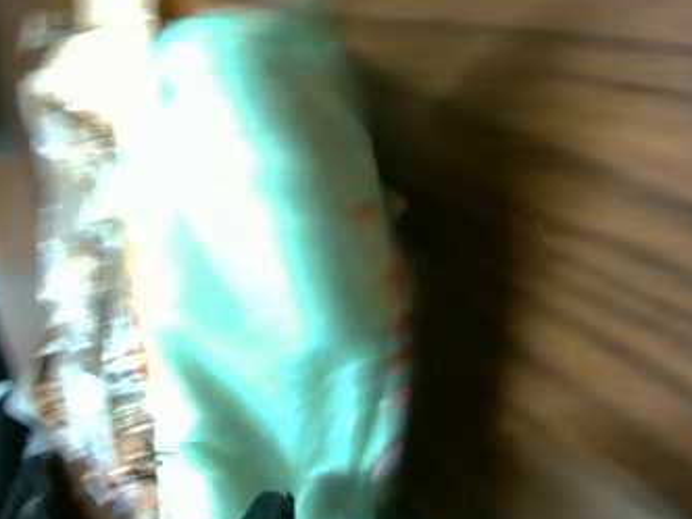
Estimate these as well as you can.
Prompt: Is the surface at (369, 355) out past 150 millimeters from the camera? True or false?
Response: false

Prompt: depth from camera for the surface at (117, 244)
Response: Roughly 220 millimeters from the viewpoint.

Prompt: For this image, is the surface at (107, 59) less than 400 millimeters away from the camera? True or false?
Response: true

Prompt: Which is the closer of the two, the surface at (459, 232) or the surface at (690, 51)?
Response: The surface at (690, 51) is closer.

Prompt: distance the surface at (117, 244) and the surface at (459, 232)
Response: About 142 millimeters apart.

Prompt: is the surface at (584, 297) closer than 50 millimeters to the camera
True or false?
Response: false

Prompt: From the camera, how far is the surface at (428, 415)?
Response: Roughly 127 millimeters.

